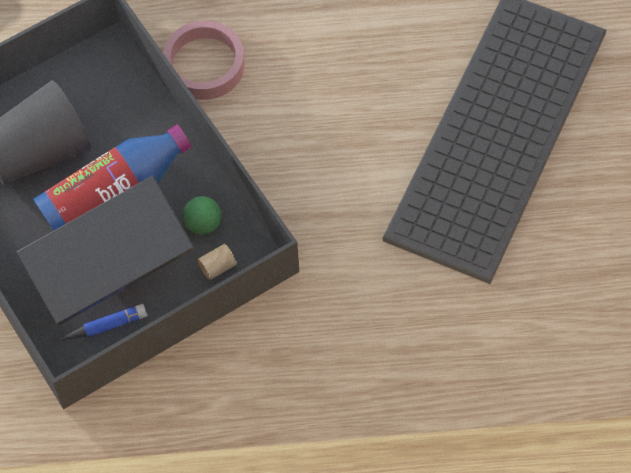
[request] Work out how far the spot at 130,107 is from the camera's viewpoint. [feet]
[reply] 7 ft
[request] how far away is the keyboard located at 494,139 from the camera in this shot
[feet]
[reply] 7 ft
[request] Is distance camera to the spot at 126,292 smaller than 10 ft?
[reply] yes
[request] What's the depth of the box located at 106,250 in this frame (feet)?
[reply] 6 ft
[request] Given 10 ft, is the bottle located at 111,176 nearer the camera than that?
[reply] yes
